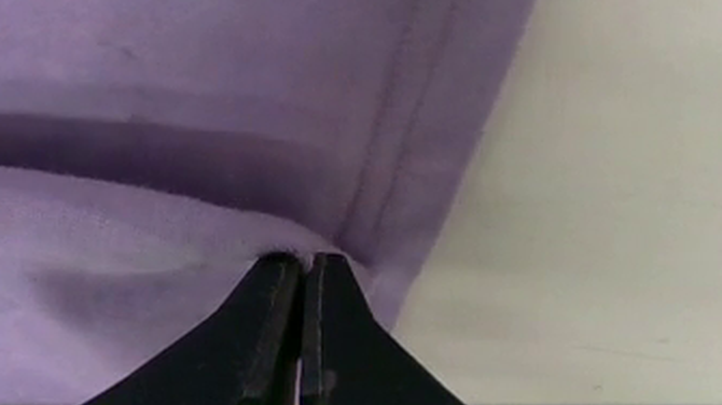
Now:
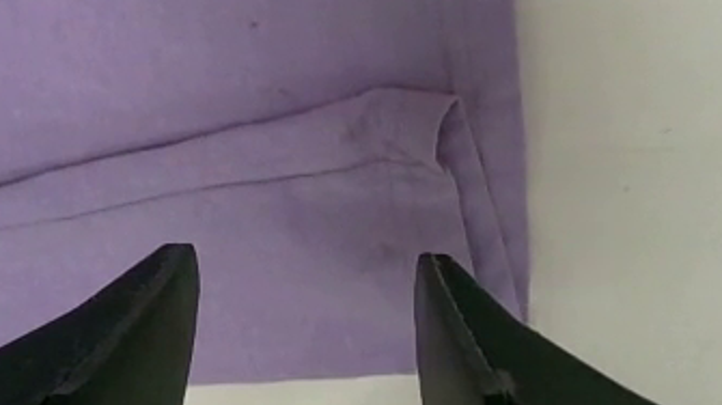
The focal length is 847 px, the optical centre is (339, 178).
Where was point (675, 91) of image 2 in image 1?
[684, 306]
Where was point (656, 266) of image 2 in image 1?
out of view
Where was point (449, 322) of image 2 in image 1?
on the gripper
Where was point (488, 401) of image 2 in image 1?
on the gripper
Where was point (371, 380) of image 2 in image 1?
out of view
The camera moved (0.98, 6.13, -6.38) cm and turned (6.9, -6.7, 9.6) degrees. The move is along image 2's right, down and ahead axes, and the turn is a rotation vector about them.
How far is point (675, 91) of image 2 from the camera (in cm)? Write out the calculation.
In image 1: (684, 306)
Lens distortion: small
Without the rotation = (684, 306) rotated by (-6.9, 6.7, -9.6) degrees = (842, 350)
Disparity in y = 350 - 91 = 259 px
Pixels from centre = 350 - 178 = 172 px
Depth = (focal length * move down - pixels from centre * move ahead) / disparity = (847 * 6.13 - 172 * (-6.38)) / 259 = (5192.11 - (-1097.36)) / 259 = 6289.47 / 259 = 24.3 cm
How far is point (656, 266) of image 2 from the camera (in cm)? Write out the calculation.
In image 1: out of view, so can't triangulate
Depth by eye: about 27.9 cm
